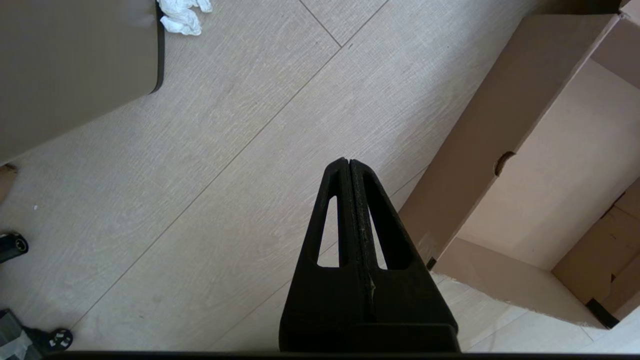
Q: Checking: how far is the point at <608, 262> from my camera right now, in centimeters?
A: It's roughly 50.9 cm from the lens.
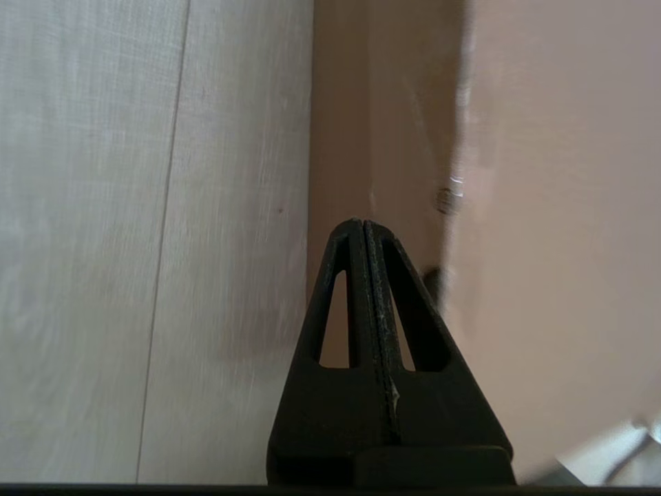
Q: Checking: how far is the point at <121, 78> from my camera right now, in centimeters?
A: It's roughly 25.2 cm from the lens.
